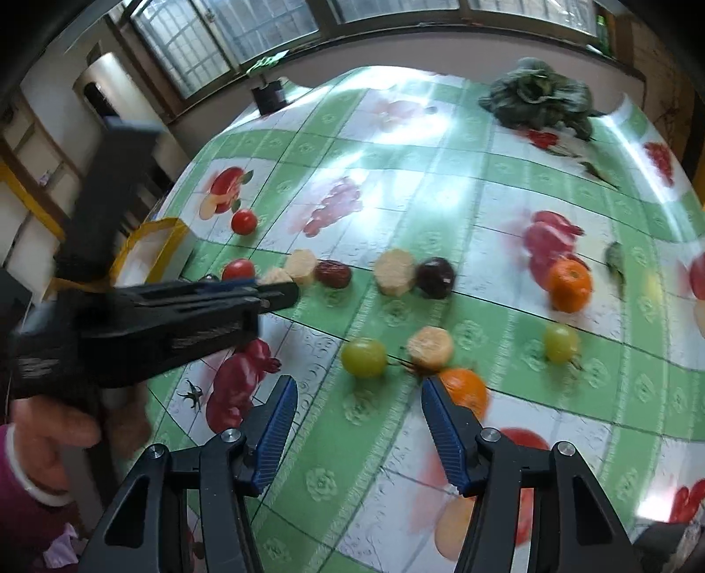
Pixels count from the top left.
Taking depth into account, what's the distance between the point at (573, 290) and the point at (255, 163) (meters)? No need to be exact. Leave out the unit. -> 0.39
Please tell me whether the point at (151, 213) or the point at (255, 163) is farther from the camera. -> point at (151, 213)
Q: distance between the point at (448, 254) and the point at (343, 168) (meters)? No need to be exact. Leave out the unit. -> 0.18
Measure how far the point at (388, 167) and the point at (477, 343) are from each other. (Unit: meters) No need to be exact. Leave out the unit. -> 0.22
camera to the point at (477, 343) distance pls
(Unit: meters) No need to be exact. Leave out the unit. -> 0.16
What's the depth of the point at (573, 290) in this frame (meters)? No need to be exact. Leave out the unit. -> 0.13
